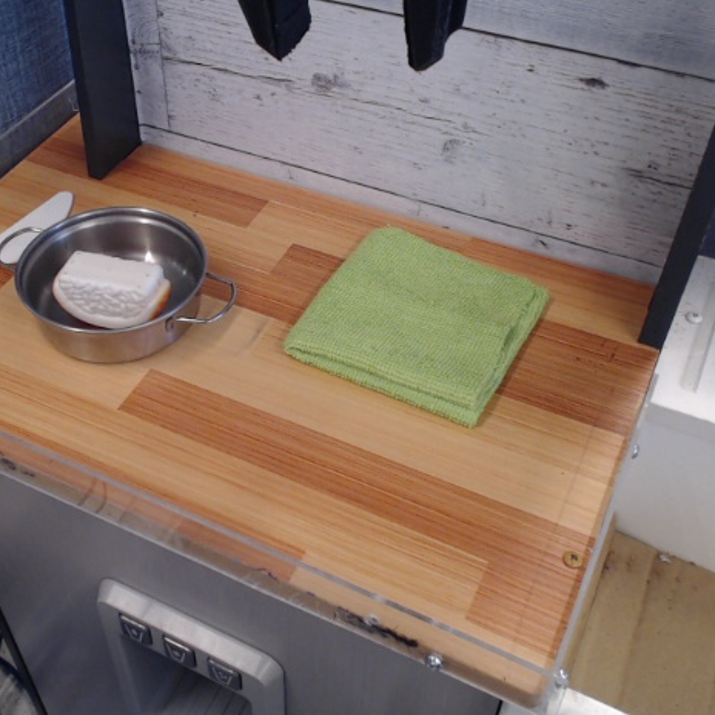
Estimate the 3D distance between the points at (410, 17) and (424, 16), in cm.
0.5
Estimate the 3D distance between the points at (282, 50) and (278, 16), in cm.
1.2
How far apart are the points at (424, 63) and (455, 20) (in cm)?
2.2
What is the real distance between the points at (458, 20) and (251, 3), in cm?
7.0
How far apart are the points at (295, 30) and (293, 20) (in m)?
0.004
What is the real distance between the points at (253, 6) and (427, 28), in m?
0.063
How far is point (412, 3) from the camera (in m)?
0.293
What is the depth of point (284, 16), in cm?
33.1
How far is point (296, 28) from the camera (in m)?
0.341
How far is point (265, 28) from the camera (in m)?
0.327
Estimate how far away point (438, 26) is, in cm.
29.6
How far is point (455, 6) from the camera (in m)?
0.313
